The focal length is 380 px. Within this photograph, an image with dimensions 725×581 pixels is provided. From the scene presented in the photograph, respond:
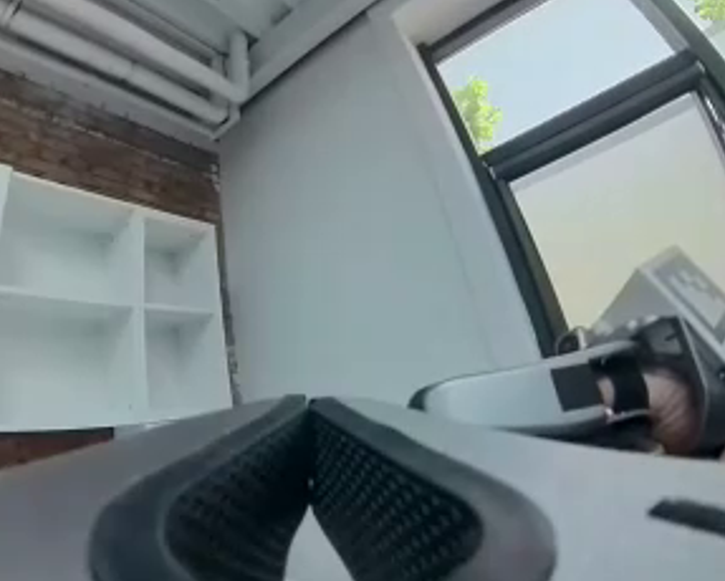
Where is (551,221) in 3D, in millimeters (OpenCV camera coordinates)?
(692, -233, 1324)

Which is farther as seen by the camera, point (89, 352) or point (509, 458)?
point (89, 352)

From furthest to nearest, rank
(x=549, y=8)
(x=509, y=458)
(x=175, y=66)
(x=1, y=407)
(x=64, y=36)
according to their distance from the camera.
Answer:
(x=549, y=8) > (x=175, y=66) > (x=64, y=36) > (x=1, y=407) > (x=509, y=458)

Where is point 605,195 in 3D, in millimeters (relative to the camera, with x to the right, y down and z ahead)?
(866, -303, 1232)

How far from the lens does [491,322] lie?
1074 millimetres

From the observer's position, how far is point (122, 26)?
3.100ft

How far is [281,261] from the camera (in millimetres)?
1500

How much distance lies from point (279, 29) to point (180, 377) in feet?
5.193

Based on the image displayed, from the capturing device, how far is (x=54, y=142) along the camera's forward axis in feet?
3.568

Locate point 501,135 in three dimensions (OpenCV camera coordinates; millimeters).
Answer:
(561, -591, 1395)

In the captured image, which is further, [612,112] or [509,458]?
[612,112]

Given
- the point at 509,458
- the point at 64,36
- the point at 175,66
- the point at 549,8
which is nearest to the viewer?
the point at 509,458

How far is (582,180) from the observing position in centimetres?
127.7

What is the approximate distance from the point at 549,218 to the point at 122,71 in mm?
1695

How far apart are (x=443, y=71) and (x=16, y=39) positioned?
5.784 ft

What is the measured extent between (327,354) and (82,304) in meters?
0.797

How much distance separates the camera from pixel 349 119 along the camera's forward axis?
54.81 inches

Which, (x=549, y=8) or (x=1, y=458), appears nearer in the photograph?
(x=1, y=458)

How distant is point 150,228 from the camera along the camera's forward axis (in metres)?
1.134

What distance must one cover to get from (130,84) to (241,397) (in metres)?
1.363

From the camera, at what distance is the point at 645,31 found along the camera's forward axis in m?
1.099

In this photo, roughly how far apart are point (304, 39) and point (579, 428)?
173.4 centimetres

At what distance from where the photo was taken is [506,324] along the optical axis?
3.458 ft
